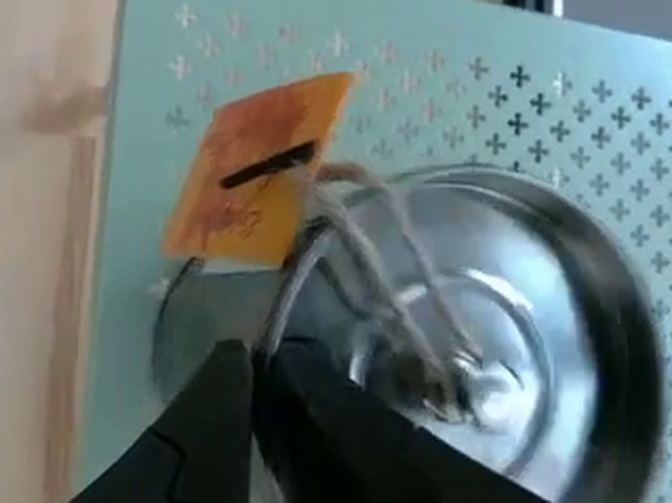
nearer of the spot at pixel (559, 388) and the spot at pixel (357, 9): spot at pixel (559, 388)
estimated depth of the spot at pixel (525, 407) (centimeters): 15
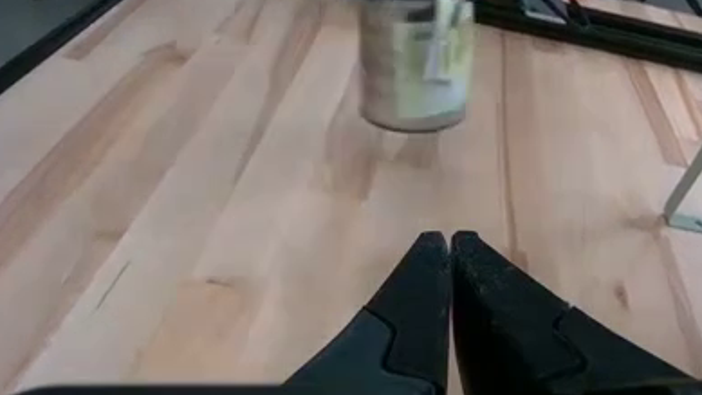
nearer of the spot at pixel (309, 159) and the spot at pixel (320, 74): spot at pixel (309, 159)
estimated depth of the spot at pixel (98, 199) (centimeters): 37
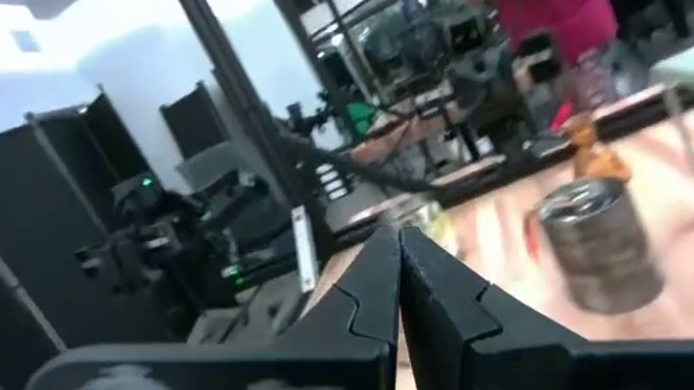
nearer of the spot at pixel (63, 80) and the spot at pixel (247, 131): spot at pixel (247, 131)
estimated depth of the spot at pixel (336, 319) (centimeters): 7
